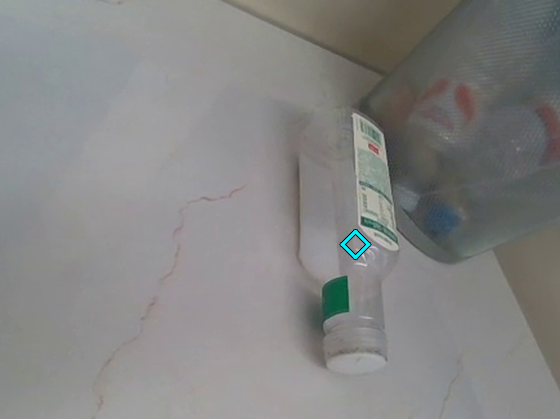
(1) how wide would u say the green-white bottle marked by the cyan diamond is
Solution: 73 millimetres
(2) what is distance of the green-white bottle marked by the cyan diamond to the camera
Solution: 339 millimetres
